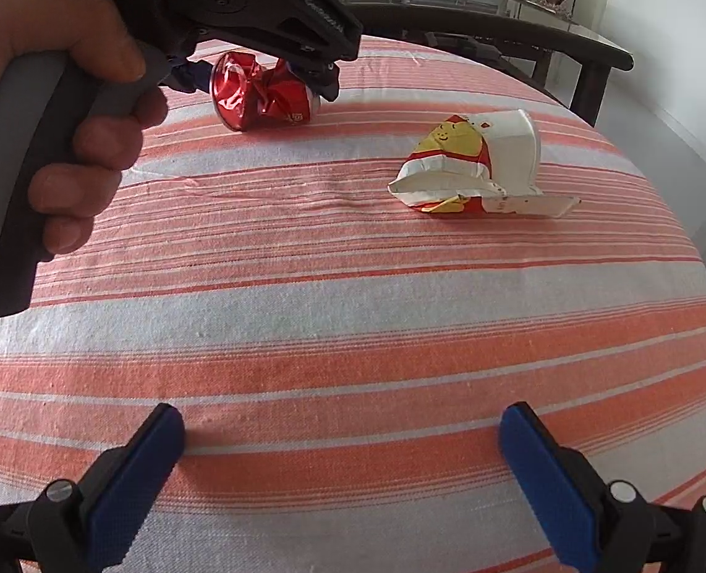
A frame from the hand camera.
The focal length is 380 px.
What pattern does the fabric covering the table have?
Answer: It has stripes of varying widths in red, orange, pink and whitish grey.
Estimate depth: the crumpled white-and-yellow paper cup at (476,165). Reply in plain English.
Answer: Maybe 171 mm.
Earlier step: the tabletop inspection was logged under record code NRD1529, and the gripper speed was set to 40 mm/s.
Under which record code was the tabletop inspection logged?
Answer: NRD1529
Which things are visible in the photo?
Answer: A crushed can, a crumpled paper container, a table covered with a cloth, a dark chair, a hand holding a gripping tool, and the gripper's blue-padded jaws are visible.
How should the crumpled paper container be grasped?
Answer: Gently, with a light grip.
